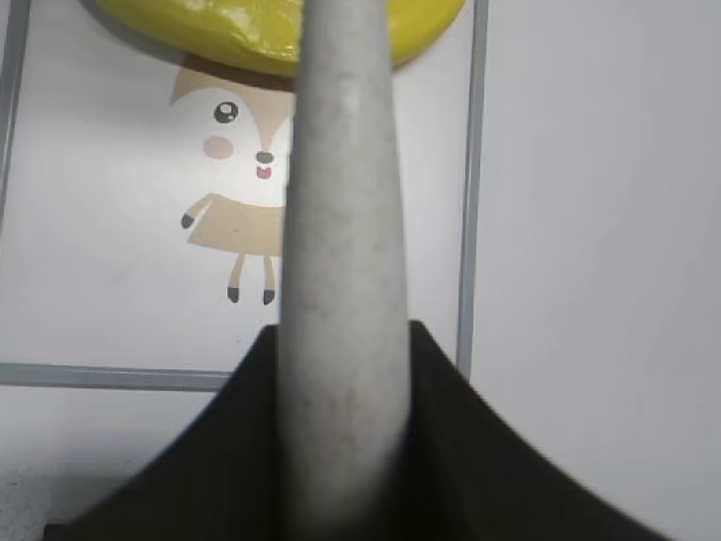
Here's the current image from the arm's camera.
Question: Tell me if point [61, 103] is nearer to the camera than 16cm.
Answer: No

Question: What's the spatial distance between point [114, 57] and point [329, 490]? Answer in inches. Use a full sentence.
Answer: In the real scene, point [114, 57] and point [329, 490] are separated by 10.0in, point to point.

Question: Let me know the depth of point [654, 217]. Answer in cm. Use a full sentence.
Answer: Relative to the camera, point [654, 217] sits at a depth of 34.4cm.

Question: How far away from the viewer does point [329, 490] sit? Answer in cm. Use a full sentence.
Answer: In this image, the depth of point [329, 490] is roughly 8.7cm.

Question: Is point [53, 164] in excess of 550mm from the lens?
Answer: No

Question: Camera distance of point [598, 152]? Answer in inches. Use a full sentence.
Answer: From where the picture was taken, point [598, 152] is about 13.4in away.

